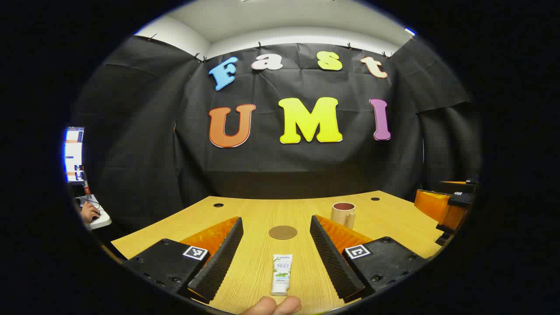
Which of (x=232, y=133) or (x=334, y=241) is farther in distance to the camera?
(x=232, y=133)

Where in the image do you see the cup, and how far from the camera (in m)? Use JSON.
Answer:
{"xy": [343, 214], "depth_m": 0.327}

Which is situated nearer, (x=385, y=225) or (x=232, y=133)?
(x=385, y=225)

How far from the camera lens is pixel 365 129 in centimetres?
66.5

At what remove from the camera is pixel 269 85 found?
28.51 inches

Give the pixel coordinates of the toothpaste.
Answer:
[281,274]

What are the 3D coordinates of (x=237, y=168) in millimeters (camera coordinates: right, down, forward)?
(-218, 44, 718)

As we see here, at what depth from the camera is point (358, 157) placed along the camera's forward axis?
0.68 m

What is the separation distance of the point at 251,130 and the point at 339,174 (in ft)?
1.79

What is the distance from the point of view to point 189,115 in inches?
26.63

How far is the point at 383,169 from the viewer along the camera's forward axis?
660 millimetres

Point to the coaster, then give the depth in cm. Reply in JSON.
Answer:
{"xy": [282, 232], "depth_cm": 38.4}

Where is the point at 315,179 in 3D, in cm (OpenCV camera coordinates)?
(19.2, 10.6, 70.8)

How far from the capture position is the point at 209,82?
0.74 metres

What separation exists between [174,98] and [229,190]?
74.3cm

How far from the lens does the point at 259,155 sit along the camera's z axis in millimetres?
719

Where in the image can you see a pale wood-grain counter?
[393,223]

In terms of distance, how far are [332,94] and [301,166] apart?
51.2 cm

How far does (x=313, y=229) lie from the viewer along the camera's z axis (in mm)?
132

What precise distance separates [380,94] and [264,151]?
85.4 cm

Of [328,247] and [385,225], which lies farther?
[385,225]
